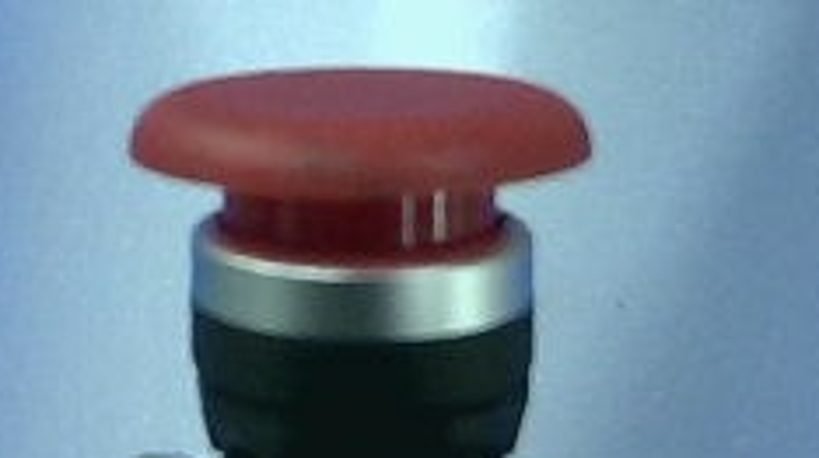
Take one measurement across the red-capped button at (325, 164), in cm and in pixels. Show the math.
Real size ~ 4.0 cm
Edges: (141, 164), (579, 164)
Size in pixels = 579 - 141 = 438 px
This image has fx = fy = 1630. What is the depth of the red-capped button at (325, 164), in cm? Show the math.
Distance from the camera = focal length * real size / size in pixels = 1630 * 4.0 / 438 = 14.9 cm
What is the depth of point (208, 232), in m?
0.149
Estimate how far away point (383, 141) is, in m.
0.142
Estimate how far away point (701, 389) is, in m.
0.283
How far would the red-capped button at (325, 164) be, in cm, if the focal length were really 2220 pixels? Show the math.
Distance from the camera = focal length * real size / size in pixels = 2220 * 4.0 / 438 = 20.3 cm
